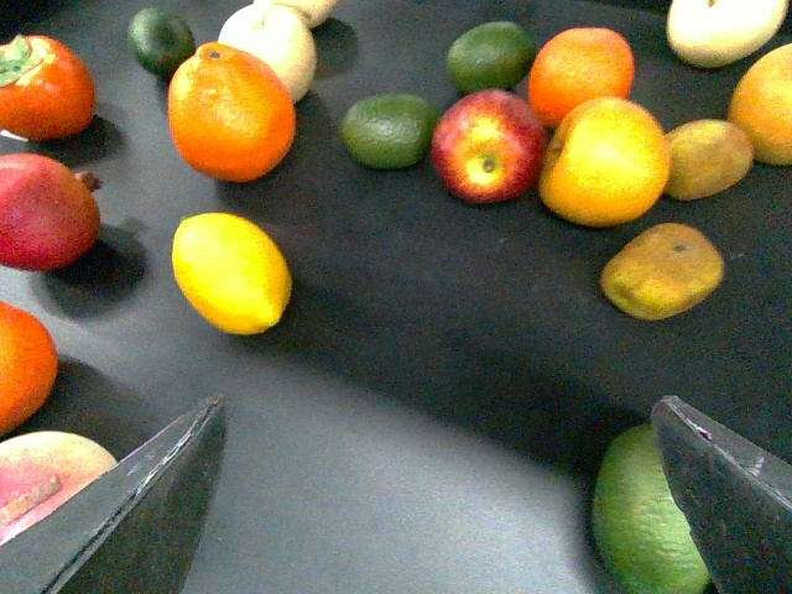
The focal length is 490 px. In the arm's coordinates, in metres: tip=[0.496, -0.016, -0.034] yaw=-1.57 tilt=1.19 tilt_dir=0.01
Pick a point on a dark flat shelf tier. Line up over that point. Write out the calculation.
Dark flat shelf tier: pixel (408, 519)
Where the gripper would land: (410, 576)
Gap right in the image: about -0.001 m
Gap up in the image: about 0.028 m
Image right, in the arm's axes = (cos(yaw), sin(yaw)) = (cos(-1.57), sin(-1.57)) = (0.001, -1.000)
Image up, in the arm's axes = (-sin(yaw), cos(yaw)) = (1.000, 0.001)
Move = gap right * image right + gap up * image up = -0.001 * (0.001, -1.000) + 0.028 * (1.000, 0.001) = (0.028, 0.001) m
Goal = tip + move = (0.496, -0.016) + (0.028, 0.001) = (0.524, -0.015) m
Length of the move = sqrt(0.028^2 + 0.001^2) = 0.028 m
Lined up to begin with (within 0.02 m)? 0.028 >= 0.02, so no
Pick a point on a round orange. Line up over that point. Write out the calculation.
Round orange: pixel (232, 109)
Where the gripper would land: (410, 576)
Gap right in the image: about -0.126 m
Gap up in the image: about 0.270 m
Image right, in the arm's axes = (cos(yaw), sin(yaw)) = (cos(-1.57), sin(-1.57)) = (0.001, -1.000)
Image up, in the arm's axes = (-sin(yaw), cos(yaw)) = (1.000, 0.001)
Move = gap right * image right + gap up * image up = -0.126 * (0.001, -1.000) + 0.270 * (1.000, 0.001) = (0.270, 0.126) m
Goal = tip + move = (0.496, -0.016) + (0.270, 0.126) = (0.766, 0.110) m
Length of the move = sqrt(0.270^2 + 0.126^2) = 0.298 m
Lined up to begin with (within 0.02 m)? 0.298 >= 0.02, so no
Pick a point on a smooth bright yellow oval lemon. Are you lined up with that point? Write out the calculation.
Smooth bright yellow oval lemon: pixel (232, 271)
Where the gripper would land: (410, 576)
Gap right in the image: about -0.106 m
Gap up in the image: about 0.146 m
Image right, in the arm's axes = (cos(yaw), sin(yaw)) = (cos(-1.57), sin(-1.57)) = (0.001, -1.000)
Image up, in the arm's axes = (-sin(yaw), cos(yaw)) = (1.000, 0.001)
Move = gap right * image right + gap up * image up = -0.106 * (0.001, -1.000) + 0.146 * (1.000, 0.001) = (0.146, 0.106) m
Goal = tip + move = (0.496, -0.016) + (0.146, 0.106) = (0.642, 0.090) m
Length of the move = sqrt(0.146^2 + 0.106^2) = 0.180 m
Lined up (within 0.02 m)? 0.180 >= 0.02, so no
